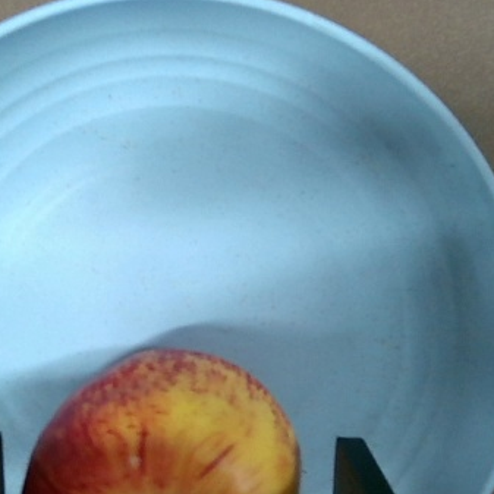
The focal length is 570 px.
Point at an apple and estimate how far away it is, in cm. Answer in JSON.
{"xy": [160, 478], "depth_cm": 12.3}
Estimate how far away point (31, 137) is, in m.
0.162
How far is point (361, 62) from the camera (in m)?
0.145
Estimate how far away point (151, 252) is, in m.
0.173
